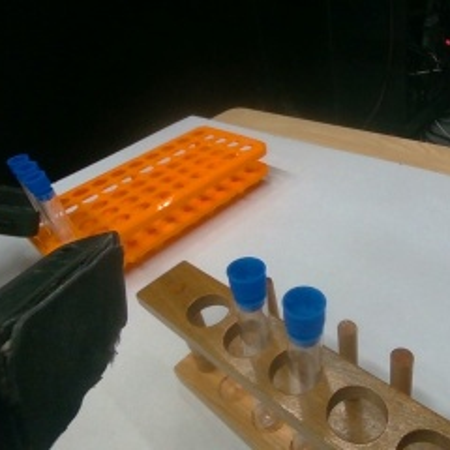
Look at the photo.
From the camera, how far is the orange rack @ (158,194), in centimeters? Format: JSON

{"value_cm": 39.9}

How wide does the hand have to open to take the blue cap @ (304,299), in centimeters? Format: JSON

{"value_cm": 1.4}

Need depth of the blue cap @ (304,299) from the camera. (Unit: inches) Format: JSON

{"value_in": 6.0}

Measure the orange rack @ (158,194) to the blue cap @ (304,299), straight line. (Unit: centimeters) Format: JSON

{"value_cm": 28.4}

